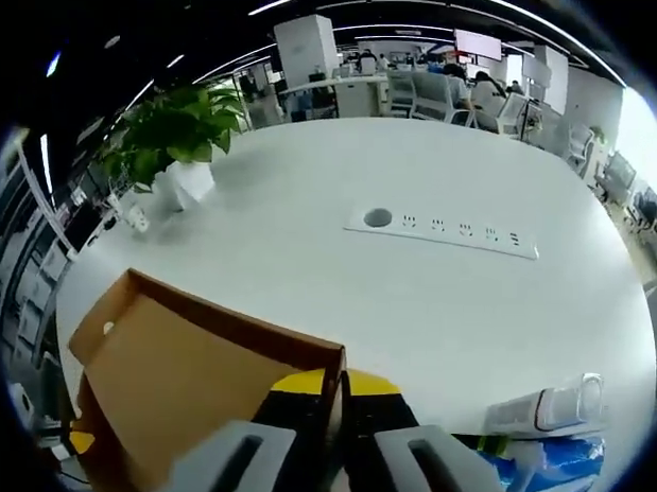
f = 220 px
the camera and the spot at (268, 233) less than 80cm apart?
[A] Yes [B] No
[A]
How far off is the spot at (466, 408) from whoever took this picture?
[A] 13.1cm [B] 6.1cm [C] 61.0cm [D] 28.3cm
[A]
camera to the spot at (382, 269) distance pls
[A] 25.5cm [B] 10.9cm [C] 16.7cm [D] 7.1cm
[A]
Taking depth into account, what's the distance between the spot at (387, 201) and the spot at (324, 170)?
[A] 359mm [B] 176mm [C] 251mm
[B]
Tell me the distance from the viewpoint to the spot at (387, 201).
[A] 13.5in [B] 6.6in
[A]
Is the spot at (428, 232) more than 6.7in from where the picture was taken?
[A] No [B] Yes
[B]
